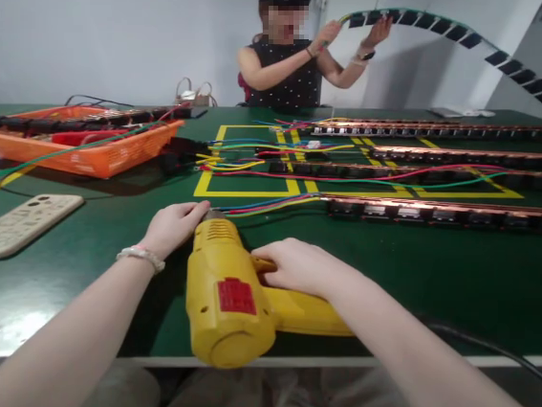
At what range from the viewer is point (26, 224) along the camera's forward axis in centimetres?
43.5

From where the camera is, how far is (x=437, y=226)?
49.3 centimetres

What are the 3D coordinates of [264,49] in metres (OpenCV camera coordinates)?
(-0.028, -0.850, 1.191)

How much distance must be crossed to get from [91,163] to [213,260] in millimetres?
407

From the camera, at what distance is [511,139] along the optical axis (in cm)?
89.0

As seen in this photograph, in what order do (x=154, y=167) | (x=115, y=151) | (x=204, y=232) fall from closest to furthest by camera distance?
(x=204, y=232) < (x=115, y=151) < (x=154, y=167)

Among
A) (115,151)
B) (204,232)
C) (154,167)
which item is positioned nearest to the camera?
(204,232)

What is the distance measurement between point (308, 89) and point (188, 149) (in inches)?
33.23

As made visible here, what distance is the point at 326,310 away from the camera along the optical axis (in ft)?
0.96

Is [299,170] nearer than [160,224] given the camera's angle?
No

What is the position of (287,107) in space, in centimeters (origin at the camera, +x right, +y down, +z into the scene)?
(7.1, -55.3, 128.4)

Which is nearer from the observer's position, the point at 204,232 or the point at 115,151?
the point at 204,232

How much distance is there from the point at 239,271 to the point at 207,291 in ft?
0.16

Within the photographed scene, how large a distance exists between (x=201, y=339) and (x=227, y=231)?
0.514ft

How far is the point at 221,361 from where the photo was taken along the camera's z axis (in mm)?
259

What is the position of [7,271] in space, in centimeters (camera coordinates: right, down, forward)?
(-31.0, 10.6, 36.4)

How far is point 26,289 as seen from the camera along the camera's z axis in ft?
1.13

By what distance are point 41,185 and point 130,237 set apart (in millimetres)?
282

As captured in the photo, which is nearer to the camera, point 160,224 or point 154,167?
point 160,224

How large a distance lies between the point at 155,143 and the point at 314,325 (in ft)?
1.89

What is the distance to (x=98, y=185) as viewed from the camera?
1.883ft

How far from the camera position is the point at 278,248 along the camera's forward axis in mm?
345

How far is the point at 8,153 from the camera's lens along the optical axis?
644 mm
